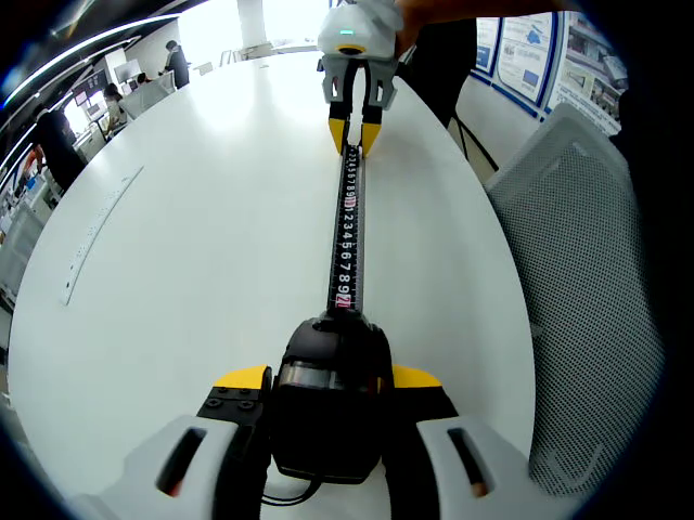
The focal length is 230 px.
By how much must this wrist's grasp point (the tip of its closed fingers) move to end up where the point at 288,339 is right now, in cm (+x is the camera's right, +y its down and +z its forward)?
(-3.8, -0.6, 3.7)

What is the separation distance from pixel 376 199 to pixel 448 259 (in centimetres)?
9.3

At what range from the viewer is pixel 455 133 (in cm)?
173.3

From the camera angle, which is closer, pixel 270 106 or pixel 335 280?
pixel 335 280

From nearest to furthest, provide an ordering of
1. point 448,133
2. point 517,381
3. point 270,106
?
point 517,381, point 448,133, point 270,106

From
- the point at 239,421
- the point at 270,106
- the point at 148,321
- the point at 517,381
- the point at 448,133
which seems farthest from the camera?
the point at 270,106

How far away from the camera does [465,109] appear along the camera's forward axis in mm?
1685

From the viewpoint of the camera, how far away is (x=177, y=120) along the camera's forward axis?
1.350 ft

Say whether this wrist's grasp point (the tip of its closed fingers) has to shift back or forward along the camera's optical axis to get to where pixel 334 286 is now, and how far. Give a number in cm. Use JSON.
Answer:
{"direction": "forward", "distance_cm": 4.9}

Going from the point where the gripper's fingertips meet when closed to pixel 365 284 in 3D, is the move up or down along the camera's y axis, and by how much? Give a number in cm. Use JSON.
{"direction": "up", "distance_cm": 4.4}

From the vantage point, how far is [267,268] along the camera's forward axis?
0.595 feet

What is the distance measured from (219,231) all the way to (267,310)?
10.0 centimetres

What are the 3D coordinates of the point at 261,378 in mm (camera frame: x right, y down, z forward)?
(-35, 52, 92)

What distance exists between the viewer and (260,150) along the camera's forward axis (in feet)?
0.915

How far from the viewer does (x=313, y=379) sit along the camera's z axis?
67 mm

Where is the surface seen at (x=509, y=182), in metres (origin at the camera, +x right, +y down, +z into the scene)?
(0.214, -0.103, 0.213)

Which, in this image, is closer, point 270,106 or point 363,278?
point 363,278

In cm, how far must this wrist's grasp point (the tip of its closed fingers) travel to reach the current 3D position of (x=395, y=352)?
5.0

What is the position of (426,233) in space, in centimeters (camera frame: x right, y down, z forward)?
(8.4, -3.0, 20.4)

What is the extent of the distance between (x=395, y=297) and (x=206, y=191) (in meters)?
0.242

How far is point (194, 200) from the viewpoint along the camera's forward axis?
22.7 centimetres

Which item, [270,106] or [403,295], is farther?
[270,106]

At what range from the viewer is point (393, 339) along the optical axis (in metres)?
0.154

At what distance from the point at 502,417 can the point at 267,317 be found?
20.5 cm

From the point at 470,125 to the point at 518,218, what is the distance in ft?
7.480

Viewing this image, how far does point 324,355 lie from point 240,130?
398mm

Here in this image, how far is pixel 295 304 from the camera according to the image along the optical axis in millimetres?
166
